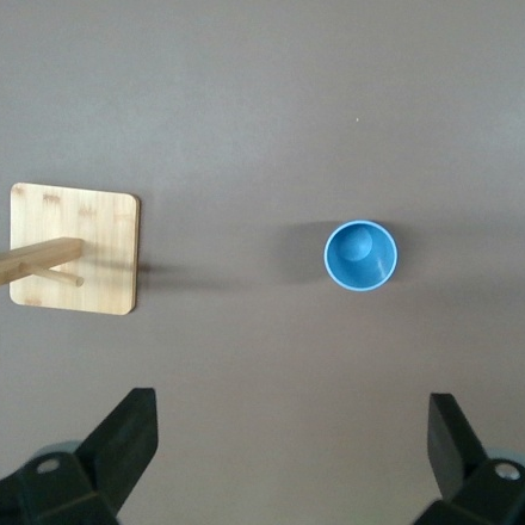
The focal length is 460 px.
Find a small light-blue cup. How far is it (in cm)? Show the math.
Position in the image: (359, 251)
Endpoints: (325, 255), (396, 255)
Apparent size = 396 - 325 = 71 px
Physical size: about 8.9 cm
Depth = focal length * physical size / apparent size = 460 * 8.9 / 71 = 57.7 cm
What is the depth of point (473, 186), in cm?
60.2
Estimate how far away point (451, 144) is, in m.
0.594
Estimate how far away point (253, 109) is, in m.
0.584
